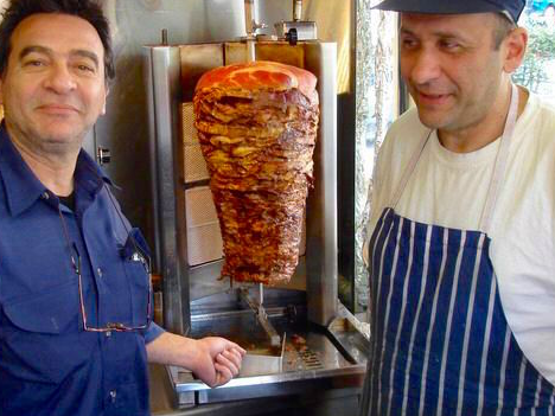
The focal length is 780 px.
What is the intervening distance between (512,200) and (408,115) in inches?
16.4

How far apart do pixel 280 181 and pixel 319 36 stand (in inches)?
36.6

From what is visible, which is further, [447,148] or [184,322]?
[184,322]

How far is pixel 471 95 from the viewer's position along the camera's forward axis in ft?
5.04

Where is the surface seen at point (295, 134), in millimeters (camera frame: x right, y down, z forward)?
(48, -193, 2051)

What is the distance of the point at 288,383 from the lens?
218 cm

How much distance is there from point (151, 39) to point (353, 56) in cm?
73

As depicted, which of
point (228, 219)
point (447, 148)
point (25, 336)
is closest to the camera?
point (25, 336)

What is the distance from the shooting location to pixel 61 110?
150cm

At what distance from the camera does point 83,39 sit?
5.12 feet

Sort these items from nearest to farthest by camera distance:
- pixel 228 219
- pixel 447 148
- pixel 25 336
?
pixel 25 336 → pixel 447 148 → pixel 228 219

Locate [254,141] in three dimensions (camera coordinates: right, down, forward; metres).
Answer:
(-0.06, -0.17, 2.03)

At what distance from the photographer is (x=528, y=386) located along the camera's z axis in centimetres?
158

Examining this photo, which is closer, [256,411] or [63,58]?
[63,58]

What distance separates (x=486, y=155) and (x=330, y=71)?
2.63 ft

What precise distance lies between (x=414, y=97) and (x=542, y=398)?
26.0 inches

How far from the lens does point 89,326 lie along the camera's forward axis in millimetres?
1543

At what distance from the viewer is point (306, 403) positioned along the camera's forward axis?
226 cm

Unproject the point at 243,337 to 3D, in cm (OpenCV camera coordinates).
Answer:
(-11, 41, 249)

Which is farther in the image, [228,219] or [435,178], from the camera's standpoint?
[228,219]

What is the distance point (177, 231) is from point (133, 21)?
0.74m

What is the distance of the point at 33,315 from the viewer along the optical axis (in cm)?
145

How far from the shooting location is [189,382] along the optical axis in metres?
2.11
